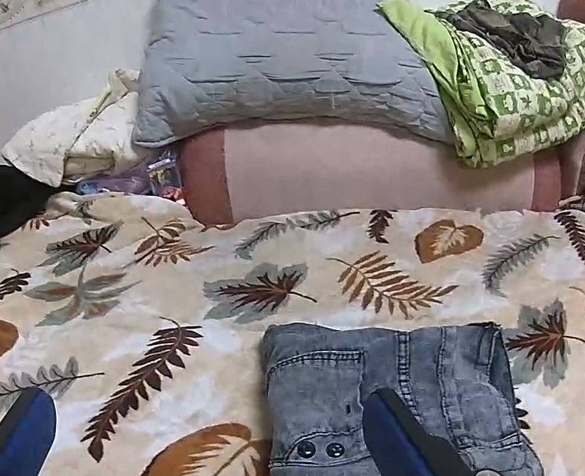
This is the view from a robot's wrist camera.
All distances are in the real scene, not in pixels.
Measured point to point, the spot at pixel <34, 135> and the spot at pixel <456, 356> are 33.3 in apart.
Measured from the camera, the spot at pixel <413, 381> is 14.7 in away.
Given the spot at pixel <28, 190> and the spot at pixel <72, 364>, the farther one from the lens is the spot at pixel <28, 190>.
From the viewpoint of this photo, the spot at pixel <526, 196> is 31.0 in away.
